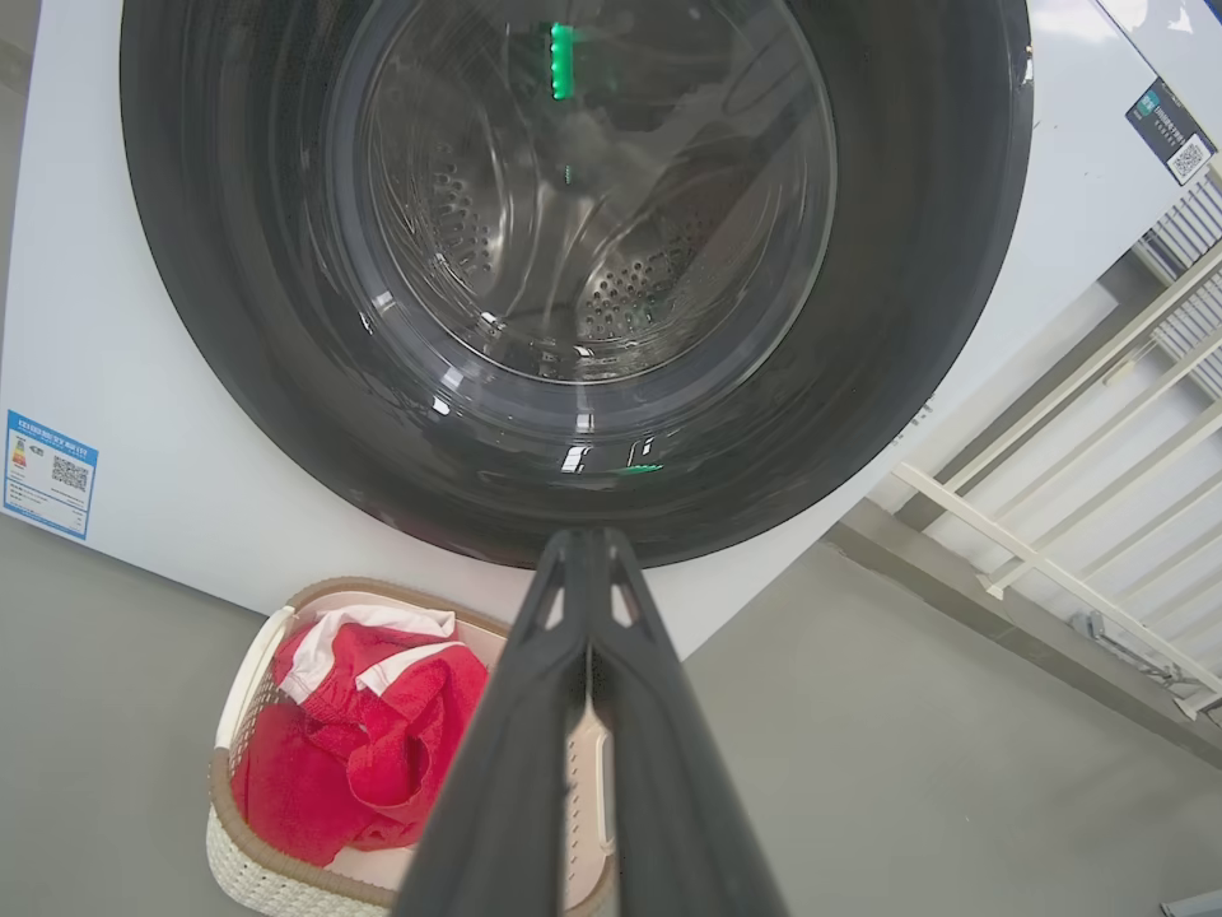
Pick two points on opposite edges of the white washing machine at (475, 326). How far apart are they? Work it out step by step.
True size ≈ 72.6 cm
Edge pixels: (5, 326), (1041, 326)
Size in pixels = 1041 − 5 = 1036 px
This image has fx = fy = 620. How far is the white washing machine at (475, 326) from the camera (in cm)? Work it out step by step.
Distance = focal length × true size / size in pixels = 620 × 72.6 / 1036 = 43.4 cm
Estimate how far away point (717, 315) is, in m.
0.447
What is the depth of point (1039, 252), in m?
0.385
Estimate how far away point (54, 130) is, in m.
0.350
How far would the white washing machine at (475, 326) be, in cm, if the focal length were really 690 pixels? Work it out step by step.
Distance = focal length × true size / size in pixels = 690 × 72.6 / 1036 = 48.4 cm
